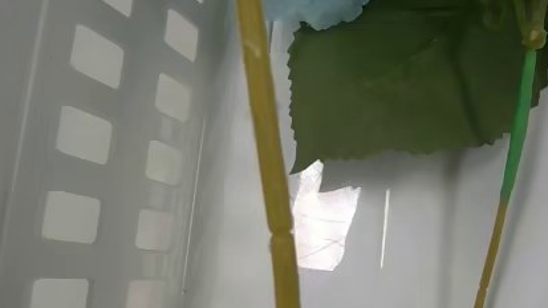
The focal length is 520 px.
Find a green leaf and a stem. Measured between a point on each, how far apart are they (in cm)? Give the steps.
Green leaf: at (443, 51), depth ≈ 17.1 cm
Stem: at (520, 118), depth ≈ 16.9 cm
Offset across the image ≈ 3.3 cm
Depth offset = 17.1 − 16.9 = 0.2 cm
Distance = √(offset across the image² + depth offset²) = √(3.3² + 0.2²) = 3.3 cm
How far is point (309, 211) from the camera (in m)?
0.20
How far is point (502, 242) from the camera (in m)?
0.17
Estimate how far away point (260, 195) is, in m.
0.20
